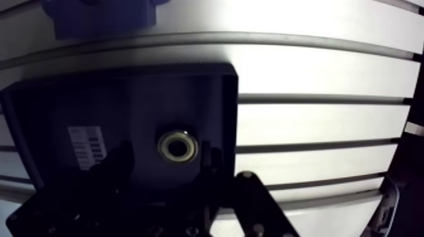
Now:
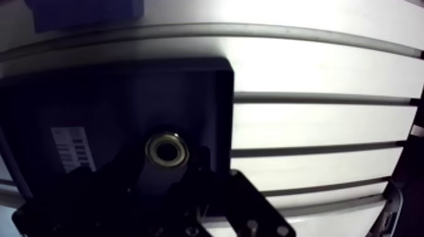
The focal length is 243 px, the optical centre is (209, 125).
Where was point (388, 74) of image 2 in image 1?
[382, 75]
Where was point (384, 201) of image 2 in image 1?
[381, 196]
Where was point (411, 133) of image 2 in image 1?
[404, 130]
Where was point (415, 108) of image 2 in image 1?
[408, 106]
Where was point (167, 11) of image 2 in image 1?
[177, 20]
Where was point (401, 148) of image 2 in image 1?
[396, 145]
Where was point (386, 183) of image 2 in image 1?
[382, 178]
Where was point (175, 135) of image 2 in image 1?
[185, 132]
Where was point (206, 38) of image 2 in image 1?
[211, 45]
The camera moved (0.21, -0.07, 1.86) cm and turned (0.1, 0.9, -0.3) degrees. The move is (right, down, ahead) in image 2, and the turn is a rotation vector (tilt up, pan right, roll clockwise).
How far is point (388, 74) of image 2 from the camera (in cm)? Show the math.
Match in image 1: (382, 75)
Lens distortion: too large to triangulate
Estimated depth ≈ 16.8 cm
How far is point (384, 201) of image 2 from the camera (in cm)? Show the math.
Match in image 1: (381, 196)
Lens distortion: too large to triangulate
Estimated depth ≈ 23.0 cm
